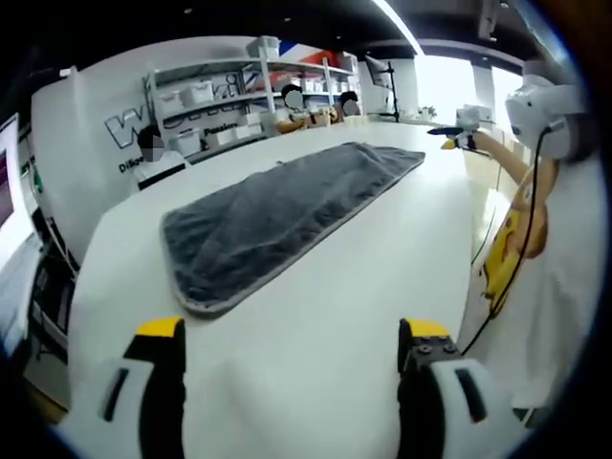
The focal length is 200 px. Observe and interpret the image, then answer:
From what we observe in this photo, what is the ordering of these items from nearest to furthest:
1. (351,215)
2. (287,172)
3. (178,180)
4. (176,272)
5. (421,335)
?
(421,335) → (176,272) → (351,215) → (287,172) → (178,180)

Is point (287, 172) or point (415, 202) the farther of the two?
point (287, 172)

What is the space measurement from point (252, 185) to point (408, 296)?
1.088 ft

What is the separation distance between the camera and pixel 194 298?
6.97 inches

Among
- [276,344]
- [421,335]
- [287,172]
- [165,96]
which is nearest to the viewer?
[421,335]

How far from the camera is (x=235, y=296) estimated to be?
18.1 centimetres

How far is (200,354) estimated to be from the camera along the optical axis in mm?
130

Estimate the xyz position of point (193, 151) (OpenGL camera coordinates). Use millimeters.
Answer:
(-1178, 865, -1896)

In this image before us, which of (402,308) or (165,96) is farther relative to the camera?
(165,96)

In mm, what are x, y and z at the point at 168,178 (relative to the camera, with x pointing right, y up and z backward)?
(-666, 261, -846)

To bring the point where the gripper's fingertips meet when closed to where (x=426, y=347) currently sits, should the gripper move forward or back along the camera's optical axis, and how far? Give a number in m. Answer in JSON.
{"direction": "back", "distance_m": 0.060}

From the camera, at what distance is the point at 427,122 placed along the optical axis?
282.1 centimetres

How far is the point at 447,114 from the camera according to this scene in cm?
383.8

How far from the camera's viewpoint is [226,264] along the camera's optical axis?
0.698ft

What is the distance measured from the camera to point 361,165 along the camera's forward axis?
43.4cm

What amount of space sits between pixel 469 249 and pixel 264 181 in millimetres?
377

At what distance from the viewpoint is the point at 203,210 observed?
31.0 centimetres

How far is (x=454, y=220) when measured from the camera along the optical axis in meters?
0.233

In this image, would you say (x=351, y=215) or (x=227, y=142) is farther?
(x=227, y=142)

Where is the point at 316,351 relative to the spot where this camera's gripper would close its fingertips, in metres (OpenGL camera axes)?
(0.014, -0.039, -0.004)

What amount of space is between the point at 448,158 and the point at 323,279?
64.5cm

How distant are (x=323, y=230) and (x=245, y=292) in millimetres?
121

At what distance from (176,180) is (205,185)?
1.109 ft

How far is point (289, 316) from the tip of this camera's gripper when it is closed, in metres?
0.043

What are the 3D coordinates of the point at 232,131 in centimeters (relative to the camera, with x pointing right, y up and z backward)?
(-85.2, 124.7, -225.1)

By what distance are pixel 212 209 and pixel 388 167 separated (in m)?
0.382

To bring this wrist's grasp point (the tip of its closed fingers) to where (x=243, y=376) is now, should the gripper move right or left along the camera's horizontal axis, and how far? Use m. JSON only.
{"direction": "left", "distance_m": 0.039}
